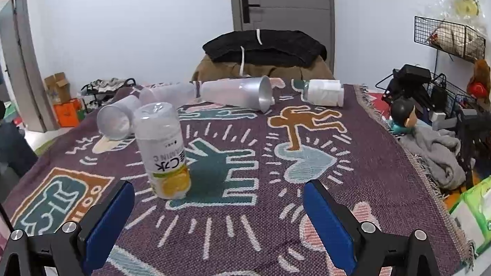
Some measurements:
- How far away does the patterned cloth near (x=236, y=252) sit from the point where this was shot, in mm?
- Along the camera's viewing axis, the patterned cloth near (x=236, y=252) is 209 millimetres out.
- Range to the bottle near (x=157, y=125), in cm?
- The estimated depth of the bottle near (x=157, y=125) from the camera is 25.0 centimetres.
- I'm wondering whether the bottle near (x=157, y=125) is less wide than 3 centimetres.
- no
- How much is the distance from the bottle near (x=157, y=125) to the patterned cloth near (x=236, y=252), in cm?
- A string stretched from the bottle near (x=157, y=125) to the patterned cloth near (x=236, y=252) would measure 17.6 centimetres.
